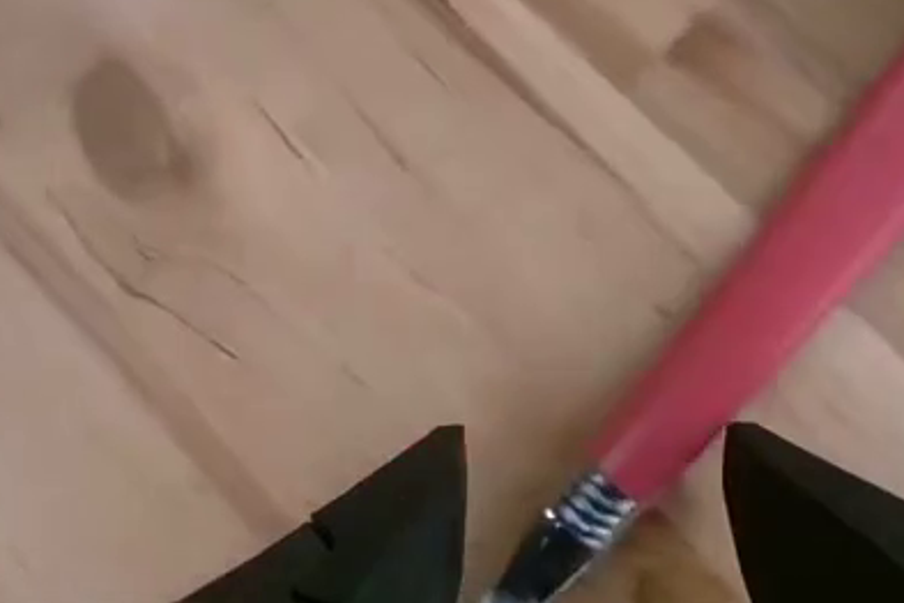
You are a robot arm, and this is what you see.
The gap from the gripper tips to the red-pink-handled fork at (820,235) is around 4.6 cm.
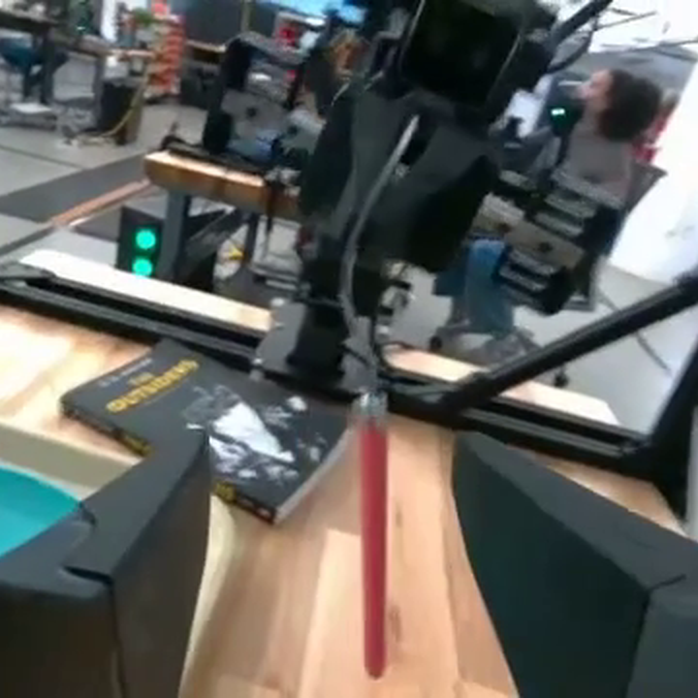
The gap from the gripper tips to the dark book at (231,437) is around 41.5 cm.
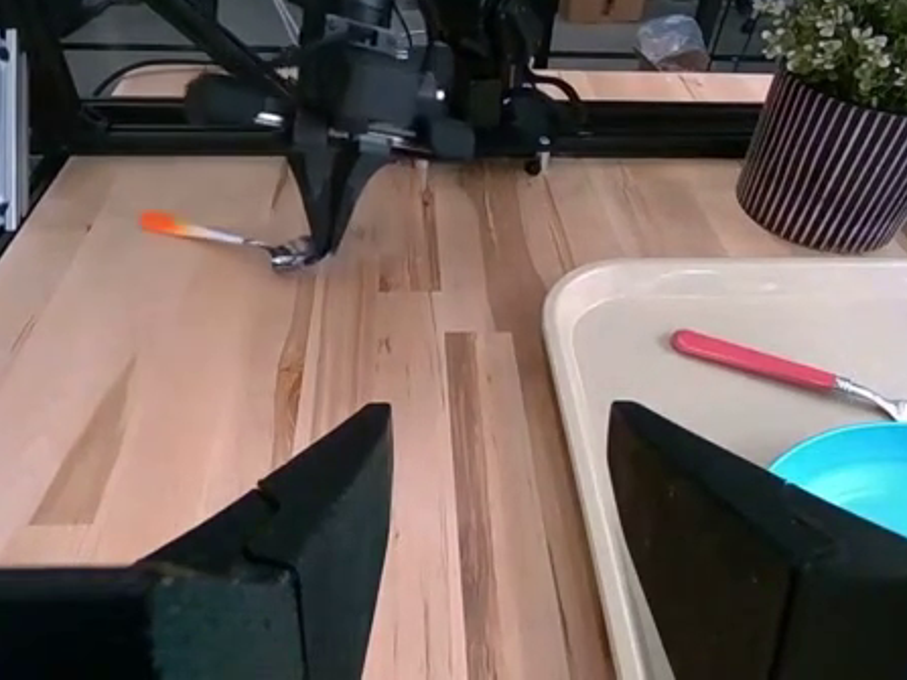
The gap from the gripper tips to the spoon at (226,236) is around 42.1 cm.
